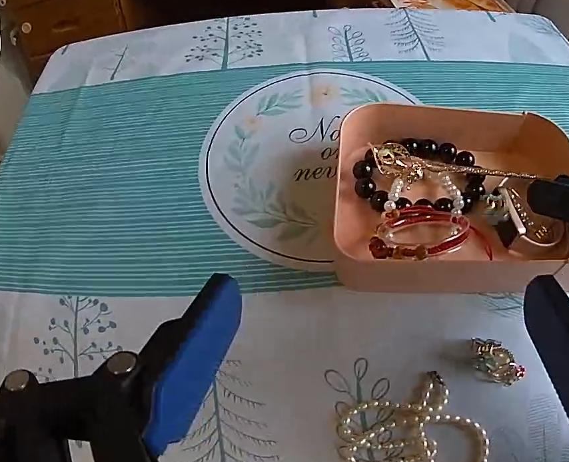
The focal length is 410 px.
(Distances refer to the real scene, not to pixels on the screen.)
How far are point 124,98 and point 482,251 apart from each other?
35.0 centimetres

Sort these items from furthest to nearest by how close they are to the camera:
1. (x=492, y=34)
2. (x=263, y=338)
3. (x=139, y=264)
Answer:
(x=492, y=34)
(x=139, y=264)
(x=263, y=338)

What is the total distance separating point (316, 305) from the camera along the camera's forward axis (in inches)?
10.15

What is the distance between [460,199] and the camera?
0.263 m

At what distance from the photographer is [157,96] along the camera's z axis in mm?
371

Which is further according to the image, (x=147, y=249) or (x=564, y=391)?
(x=147, y=249)

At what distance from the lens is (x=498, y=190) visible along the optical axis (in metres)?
0.257

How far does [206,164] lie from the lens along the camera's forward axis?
322 mm

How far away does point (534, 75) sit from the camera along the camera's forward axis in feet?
1.161

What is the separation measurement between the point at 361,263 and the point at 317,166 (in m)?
0.114

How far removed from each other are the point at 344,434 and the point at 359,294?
90 millimetres

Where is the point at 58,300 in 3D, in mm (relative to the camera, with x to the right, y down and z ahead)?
(-171, 56, 271)

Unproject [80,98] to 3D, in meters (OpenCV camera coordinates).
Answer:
(-0.224, -0.128, 0.381)

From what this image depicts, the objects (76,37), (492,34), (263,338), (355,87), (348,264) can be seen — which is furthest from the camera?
(76,37)

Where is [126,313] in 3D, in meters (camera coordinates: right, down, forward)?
(-0.110, 0.058, 0.264)

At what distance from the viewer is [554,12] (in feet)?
2.180

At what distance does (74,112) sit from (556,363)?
432 millimetres

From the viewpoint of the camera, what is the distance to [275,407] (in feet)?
0.747

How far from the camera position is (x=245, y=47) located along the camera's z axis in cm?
39.8

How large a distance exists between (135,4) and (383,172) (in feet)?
2.840

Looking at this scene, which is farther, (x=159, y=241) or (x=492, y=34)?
(x=492, y=34)

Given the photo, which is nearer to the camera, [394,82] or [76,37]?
[394,82]

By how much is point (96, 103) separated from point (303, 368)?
32.0 cm
